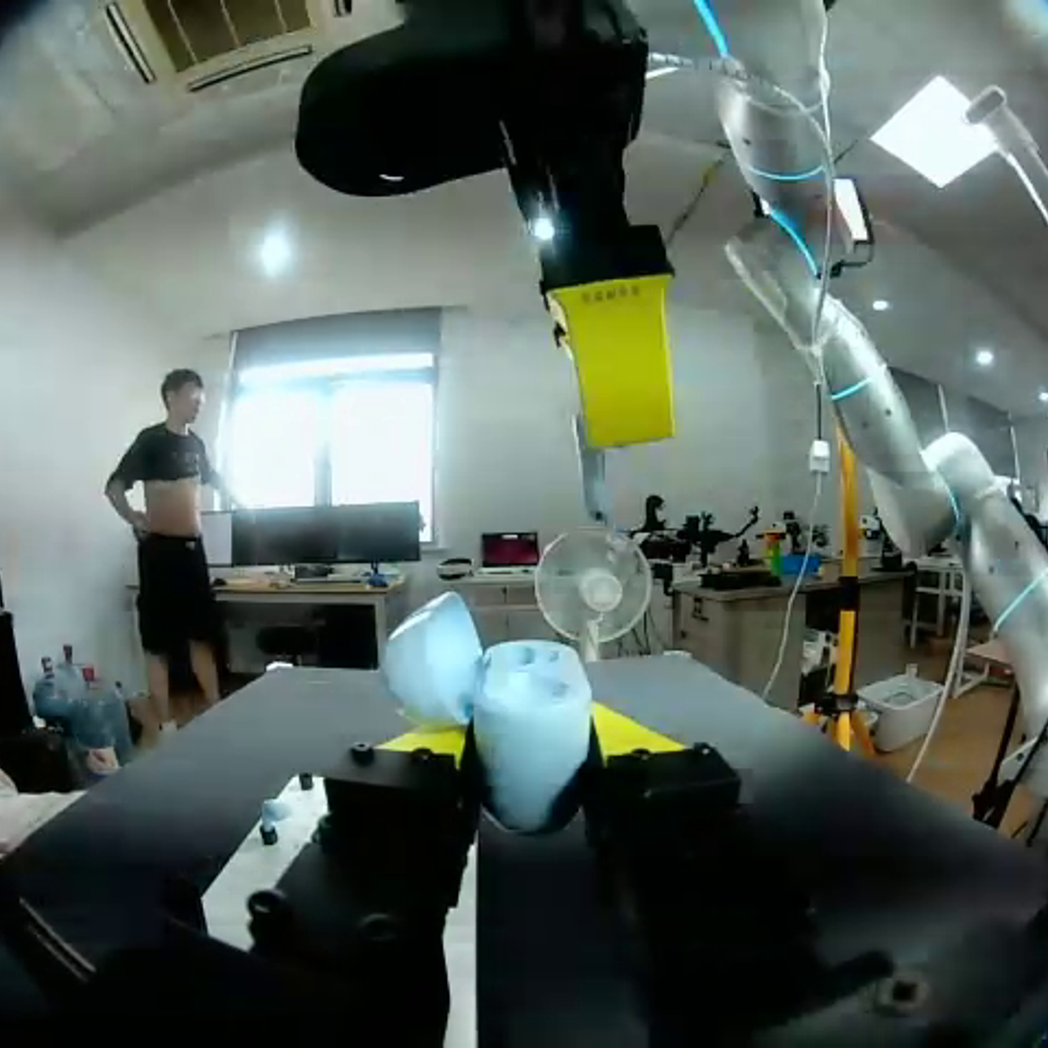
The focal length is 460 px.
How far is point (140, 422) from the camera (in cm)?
207.6
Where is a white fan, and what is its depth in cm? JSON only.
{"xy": [592, 584], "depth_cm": 111.2}
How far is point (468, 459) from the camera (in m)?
2.742
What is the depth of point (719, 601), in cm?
140.9
